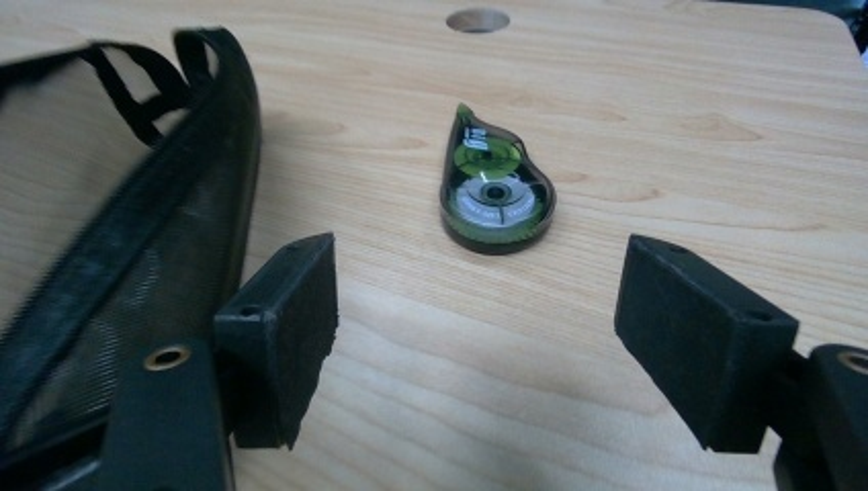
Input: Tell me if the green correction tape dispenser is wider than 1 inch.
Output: Yes
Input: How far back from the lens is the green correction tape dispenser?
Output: 7.5 inches
